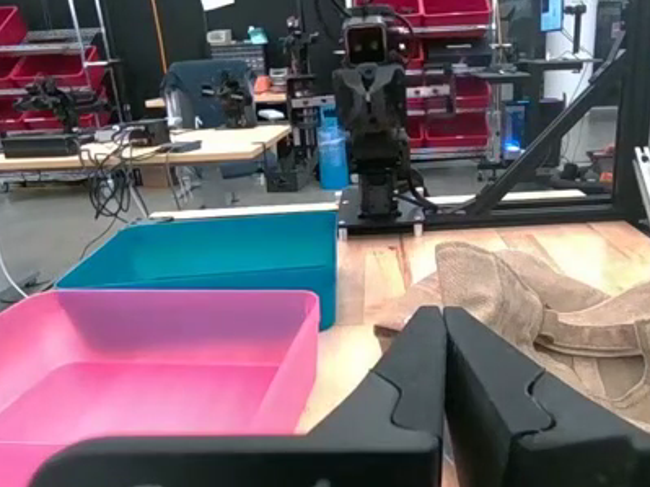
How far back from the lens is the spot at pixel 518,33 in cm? roughly 442.5 centimetres
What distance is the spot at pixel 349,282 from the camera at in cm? roughly 62.2 centimetres
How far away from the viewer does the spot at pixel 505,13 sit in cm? roughly 454.7 centimetres
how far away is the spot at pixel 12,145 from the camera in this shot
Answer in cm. roughly 223.2 centimetres
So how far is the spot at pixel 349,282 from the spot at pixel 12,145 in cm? roughly 207.9 centimetres
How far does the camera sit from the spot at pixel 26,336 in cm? roughly 47.4 centimetres
